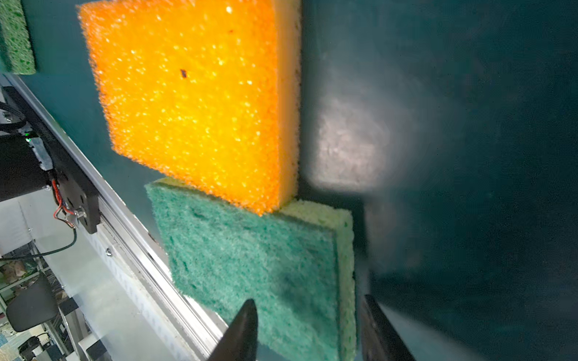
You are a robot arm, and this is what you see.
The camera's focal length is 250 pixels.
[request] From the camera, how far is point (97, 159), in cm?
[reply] approximately 23.5 centimetres
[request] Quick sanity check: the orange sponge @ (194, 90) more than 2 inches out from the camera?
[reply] yes
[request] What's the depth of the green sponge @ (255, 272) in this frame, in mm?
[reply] approximately 104 millimetres
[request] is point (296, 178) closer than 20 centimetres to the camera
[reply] yes
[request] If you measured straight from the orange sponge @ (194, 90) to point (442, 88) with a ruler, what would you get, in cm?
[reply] approximately 7.8 centimetres
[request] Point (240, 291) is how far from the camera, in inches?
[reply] approximately 4.5 inches
